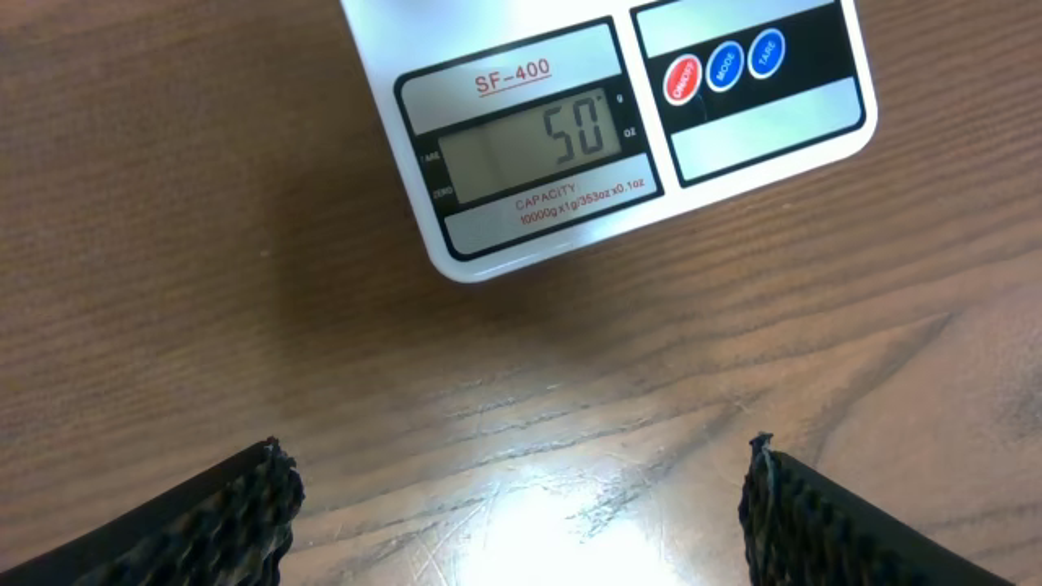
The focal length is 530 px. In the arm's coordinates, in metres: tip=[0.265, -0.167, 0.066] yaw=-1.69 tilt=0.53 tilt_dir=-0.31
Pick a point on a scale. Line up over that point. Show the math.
Scale: pixel (588, 116)
Where the gripper would land: (495, 416)
Gap right in the picture ~ 0.025 m
Gap up in the picture ~ 0.090 m
Picture right, in the arm's axes = (cos(yaw), sin(yaw)) = (cos(-1.69), sin(-1.69)) = (-0.119, -0.993)
Picture up, in the arm's axes = (-sin(yaw), cos(yaw)) = (0.993, -0.119)
Move = gap right * picture right + gap up * picture up = 0.025 * (-0.119, -0.993) + 0.090 * (0.993, -0.119) = (0.086, -0.036) m
Goal = tip + move = (0.265, -0.167) + (0.086, -0.036) = (0.351, -0.203) m
Length of the move = sqrt(0.086**2 + (-0.036)**2) = 0.093 m
Already lined up (within 0.02 m)? 0.093 >= 0.02, so no
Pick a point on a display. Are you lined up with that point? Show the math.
Display: pixel (556, 137)
Where the gripper would land: (495, 416)
Gap right in the picture ~ 0.014 m
Gap up in the picture ~ 0.082 m
Picture right, in the arm's axes = (cos(yaw), sin(yaw)) = (cos(-1.69), sin(-1.69)) = (-0.119, -0.993)
Picture up, in the arm's axes = (-sin(yaw), cos(yaw)) = (0.993, -0.119)
Move = gap right * picture right + gap up * picture up = 0.014 * (-0.119, -0.993) + 0.082 * (0.993, -0.119) = (0.080, -0.024) m
Goal = tip + move = (0.265, -0.167) + (0.080, -0.024) = (0.345, -0.191) m
Length of the move = sqrt(0.080**2 + (-0.024)**2) = 0.084 m
Lined up (within 0.02 m)? 0.084 >= 0.02, so no
